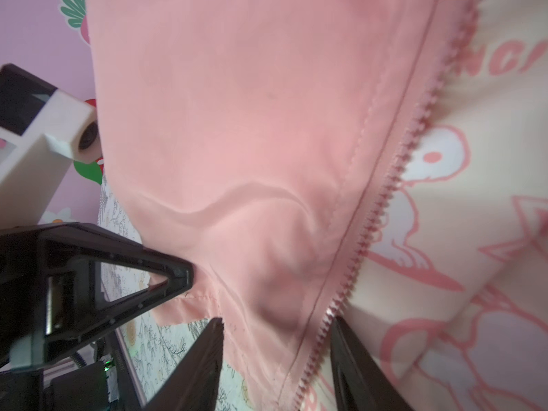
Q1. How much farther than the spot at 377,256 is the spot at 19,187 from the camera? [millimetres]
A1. The range offset of the spot at 19,187 beyond the spot at 377,256 is 38 mm.

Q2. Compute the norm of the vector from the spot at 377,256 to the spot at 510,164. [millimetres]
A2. The spot at 377,256 and the spot at 510,164 are 44 mm apart.

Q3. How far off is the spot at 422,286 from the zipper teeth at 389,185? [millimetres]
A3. The 3D distance between the zipper teeth at 389,185 and the spot at 422,286 comes to 34 mm.

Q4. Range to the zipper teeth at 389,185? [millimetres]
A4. The distance from the camera to the zipper teeth at 389,185 is 76 mm.

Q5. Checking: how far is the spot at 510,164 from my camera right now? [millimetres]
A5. The spot at 510,164 is at a depth of 59 mm.

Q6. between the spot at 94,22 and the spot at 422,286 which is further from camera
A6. Between the spot at 422,286 and the spot at 94,22, the one that lies farther from the camera is the spot at 94,22.

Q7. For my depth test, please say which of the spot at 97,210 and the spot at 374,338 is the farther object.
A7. Seen from the camera, of the spot at 97,210 and the spot at 374,338 the further one is the spot at 97,210.

